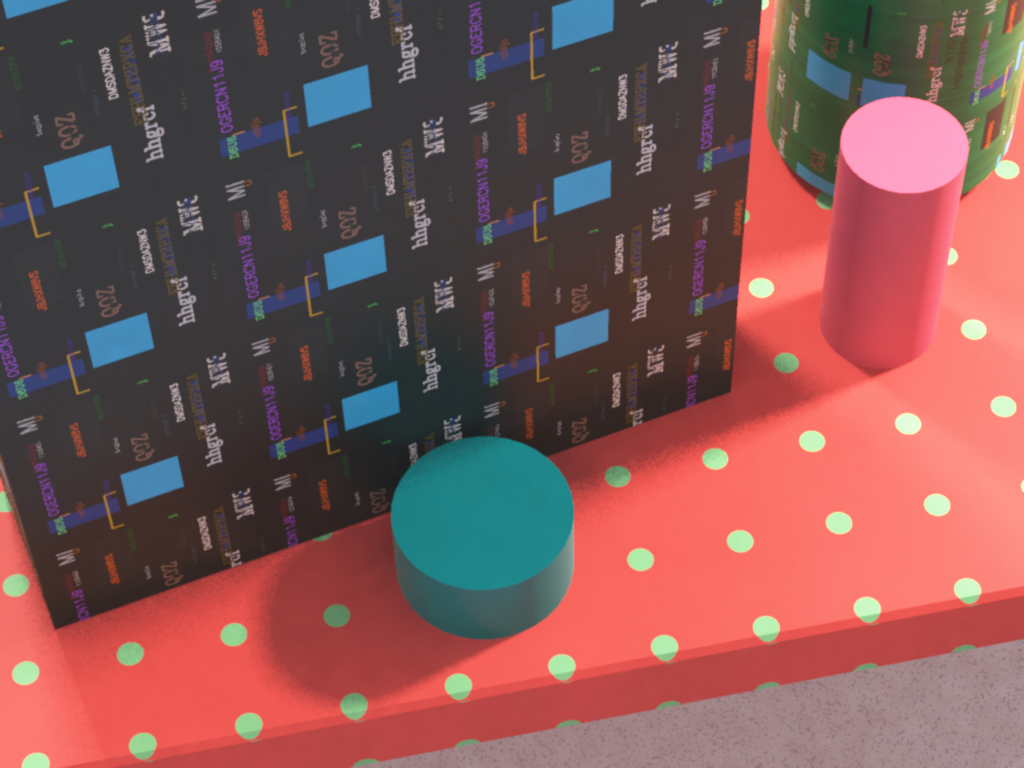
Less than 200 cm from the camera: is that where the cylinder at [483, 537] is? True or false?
True.
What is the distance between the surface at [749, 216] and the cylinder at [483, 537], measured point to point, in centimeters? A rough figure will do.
16 cm.
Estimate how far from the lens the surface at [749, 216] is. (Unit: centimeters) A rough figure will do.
85 cm.
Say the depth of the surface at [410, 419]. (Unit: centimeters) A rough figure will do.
75 cm.
